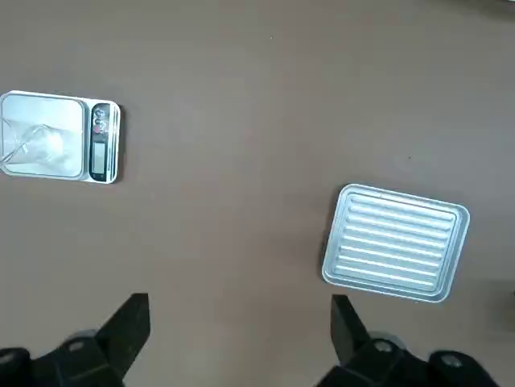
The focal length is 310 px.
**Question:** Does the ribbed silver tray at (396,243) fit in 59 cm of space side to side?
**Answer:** yes

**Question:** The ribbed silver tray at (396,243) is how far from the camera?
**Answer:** 60.6 cm

